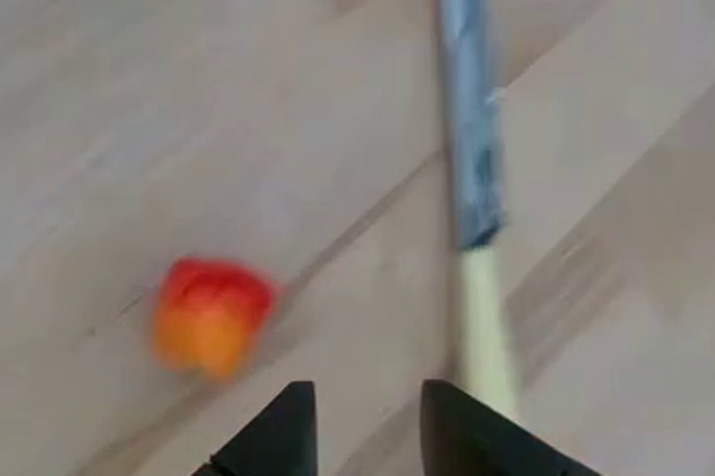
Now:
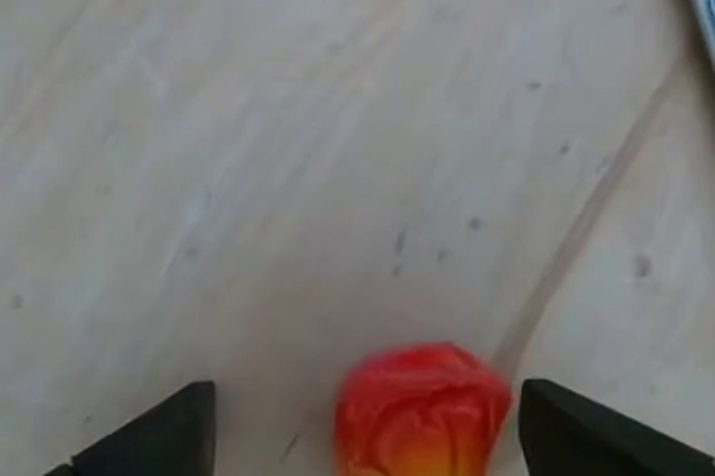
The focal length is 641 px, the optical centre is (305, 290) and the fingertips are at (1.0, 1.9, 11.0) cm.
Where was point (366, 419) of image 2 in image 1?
[180, 287]
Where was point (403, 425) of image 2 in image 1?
[200, 296]
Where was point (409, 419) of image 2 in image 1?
[204, 293]
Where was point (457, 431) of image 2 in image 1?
[236, 307]
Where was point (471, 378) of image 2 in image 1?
[253, 280]
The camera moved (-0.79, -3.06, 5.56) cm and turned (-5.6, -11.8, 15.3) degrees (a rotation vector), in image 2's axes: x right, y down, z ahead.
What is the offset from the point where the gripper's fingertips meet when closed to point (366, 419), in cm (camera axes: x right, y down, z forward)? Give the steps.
Same point in image 1: (180, 287)
Lens distortion: small
Without the rotation = (180, 287) rotated by (5.6, 11.8, -15.3) degrees = (307, 241)
Shift in y = 241 - 419 = -178 px
Pixels from centre = 241 - 290 = -49 px
Depth = (focal length × move down - pixels from centre × move ahead) / shift = (641 × (-3.06) - (-49) × 5.56) / (-178) = (-1961.46 - (-272.44)) / (-178) = -1689.02 / (-178) = 9.5 cm
Right of the camera = (x - centre x) × depth / focal length = (366 - 305) × 9.5 / 641 = 0.9 cm
Down from the camera = (y - centre y) × depth / focal length = (419 - 290) × 9.5 / 641 = 1.9 cm
From the fingertips = (right, down, depth) - fingertips = (0.9, 1.9, 9.5) - (1.0, 1.9, 11.0) = (-0.1, 0.0, -1.5) cm
Between the fingers? yes
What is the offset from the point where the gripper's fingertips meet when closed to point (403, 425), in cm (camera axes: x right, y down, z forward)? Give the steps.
Same point in image 1: (200, 296)
Lens distortion: small
Without the rotation = (200, 296) rotated by (5.6, 11.8, -15.3) degrees = (328, 244)
Shift in y = 244 - 425 = -181 px
Pixels from centre = 244 - 290 = -46 px
Depth = (focal length × move down - pixels from centre × move ahead) / shift = (641 × (-3.06) - (-46) × 5.56) / (-181) = (-1961.46 - (-255.76)) / (-181) = -1705.7 / (-181) = 9.4 cm
Right of the camera = (x - centre x) × depth / focal length = (403 - 305) × 9.4 / 641 = 1.4 cm
Down from the camera = (y - centre y) × depth / focal length = (425 - 290) × 9.4 / 641 = 2.0 cm
From the fingertips = (right, down, depth) - fingertips = (1.4, 2.0, 9.4) - (1.0, 1.9, 11.0) = (0.4, 0.1, -1.6) cm
Between the fingers? yes
